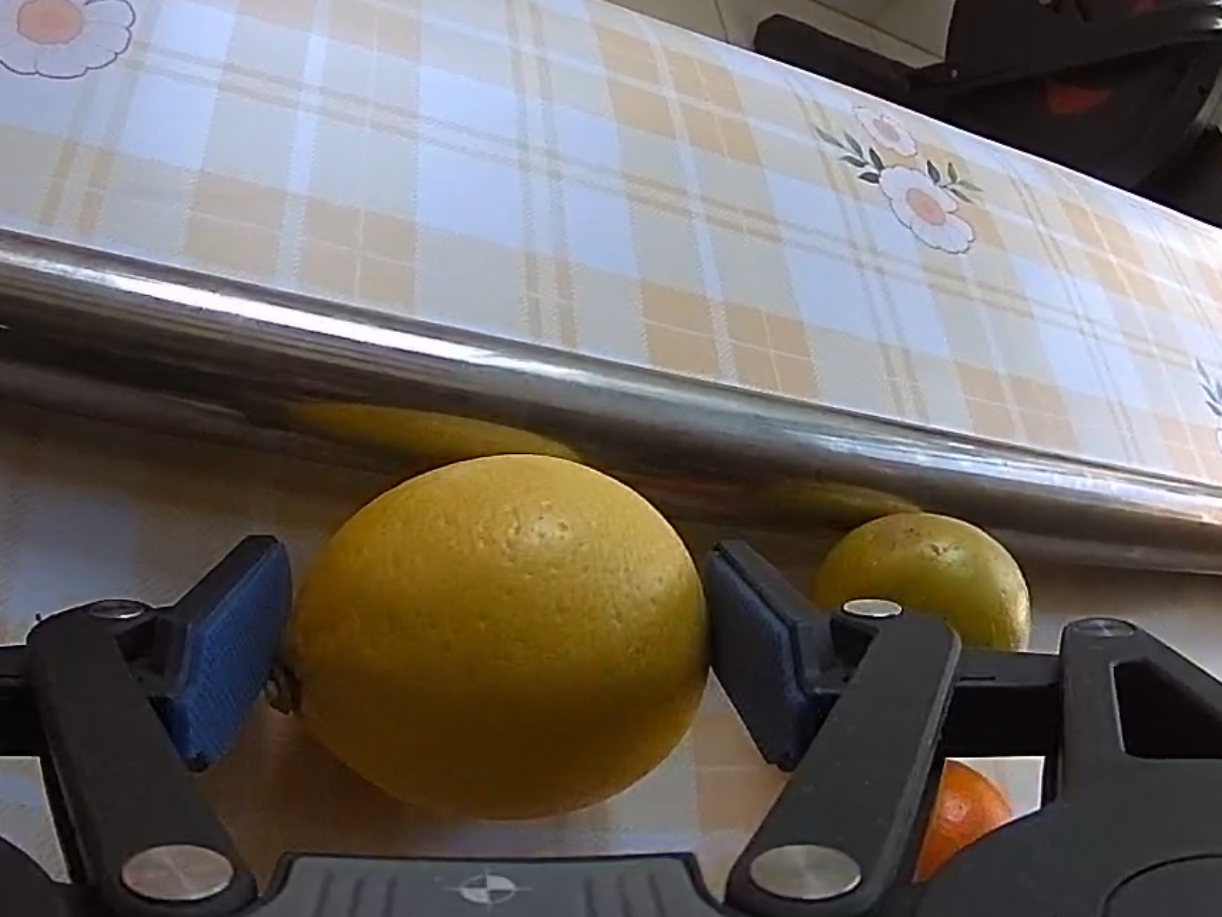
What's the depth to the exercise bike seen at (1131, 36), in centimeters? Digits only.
95.2
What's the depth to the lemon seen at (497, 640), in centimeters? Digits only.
12.3
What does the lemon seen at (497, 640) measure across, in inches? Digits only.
2.1
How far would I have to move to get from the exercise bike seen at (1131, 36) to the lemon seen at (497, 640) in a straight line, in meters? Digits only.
1.117
